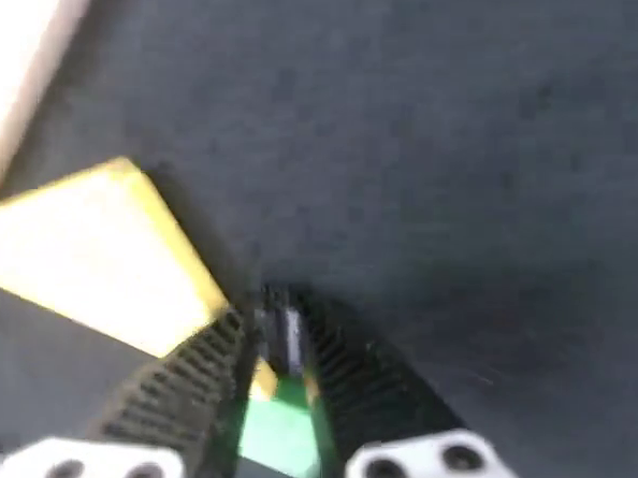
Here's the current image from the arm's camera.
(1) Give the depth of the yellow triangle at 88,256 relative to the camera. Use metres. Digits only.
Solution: 0.117
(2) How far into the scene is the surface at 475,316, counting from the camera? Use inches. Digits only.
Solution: 4.1
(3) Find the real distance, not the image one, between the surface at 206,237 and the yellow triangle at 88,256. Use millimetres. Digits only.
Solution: 33
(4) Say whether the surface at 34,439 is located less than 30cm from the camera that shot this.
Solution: Yep
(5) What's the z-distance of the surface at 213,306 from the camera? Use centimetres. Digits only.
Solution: 11.8
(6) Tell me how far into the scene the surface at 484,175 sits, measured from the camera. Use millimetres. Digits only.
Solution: 84
